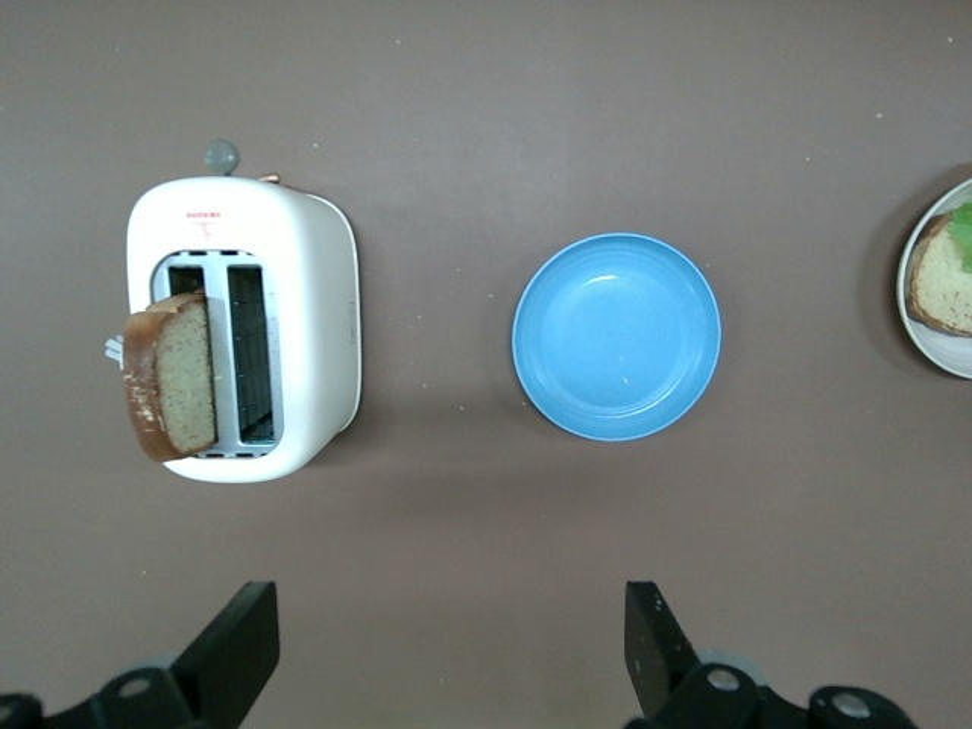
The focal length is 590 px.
In a right-to-left scan of the image, is the toaster met before or after the midpoint?
=> after
To centre the toaster in a zoomed-in view, which direction should the view window pan, right or left?
=> left
